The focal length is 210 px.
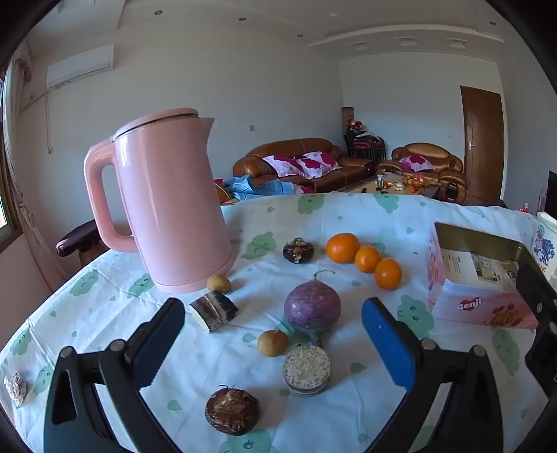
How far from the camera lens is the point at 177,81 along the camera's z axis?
1787mm

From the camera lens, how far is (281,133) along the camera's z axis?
297.3cm

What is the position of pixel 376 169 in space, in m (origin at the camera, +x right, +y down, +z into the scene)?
(1.747, -1.148, 3.136)

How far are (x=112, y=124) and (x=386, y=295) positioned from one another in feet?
8.206

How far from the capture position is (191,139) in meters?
0.220

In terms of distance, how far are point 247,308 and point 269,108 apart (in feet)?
10.462

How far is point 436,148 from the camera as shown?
2.602m

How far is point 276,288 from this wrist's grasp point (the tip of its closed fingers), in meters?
0.124

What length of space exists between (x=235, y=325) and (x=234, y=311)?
1.8 cm

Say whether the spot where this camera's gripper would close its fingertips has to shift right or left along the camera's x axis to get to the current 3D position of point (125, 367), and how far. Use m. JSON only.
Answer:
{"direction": "left", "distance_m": 0.050}

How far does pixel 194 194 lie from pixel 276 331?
0.179 m

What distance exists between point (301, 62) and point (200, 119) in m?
3.988

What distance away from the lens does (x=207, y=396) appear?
134mm

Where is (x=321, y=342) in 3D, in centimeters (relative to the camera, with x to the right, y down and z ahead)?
(4.6, 9.5, 17.6)

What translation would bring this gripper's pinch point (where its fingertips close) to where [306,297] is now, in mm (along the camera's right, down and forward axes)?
(29, 15, 41)

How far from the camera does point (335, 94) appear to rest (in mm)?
3558

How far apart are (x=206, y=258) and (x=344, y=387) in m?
0.218

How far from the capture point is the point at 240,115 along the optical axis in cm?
247.5

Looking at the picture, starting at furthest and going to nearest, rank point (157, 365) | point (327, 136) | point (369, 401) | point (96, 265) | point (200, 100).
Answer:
1. point (327, 136)
2. point (200, 100)
3. point (96, 265)
4. point (369, 401)
5. point (157, 365)

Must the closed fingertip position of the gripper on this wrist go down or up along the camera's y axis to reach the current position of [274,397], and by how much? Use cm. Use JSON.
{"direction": "down", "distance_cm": 8.9}

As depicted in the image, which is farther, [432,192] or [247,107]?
[247,107]

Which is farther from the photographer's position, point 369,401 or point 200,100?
point 200,100

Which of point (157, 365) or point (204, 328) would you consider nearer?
point (157, 365)

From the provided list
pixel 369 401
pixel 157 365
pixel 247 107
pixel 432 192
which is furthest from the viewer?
pixel 247 107

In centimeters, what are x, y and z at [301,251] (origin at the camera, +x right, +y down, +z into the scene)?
(4.0, 1.8, 28.6)

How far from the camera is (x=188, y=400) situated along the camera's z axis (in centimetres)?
12.8

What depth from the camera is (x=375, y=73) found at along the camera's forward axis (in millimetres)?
2951
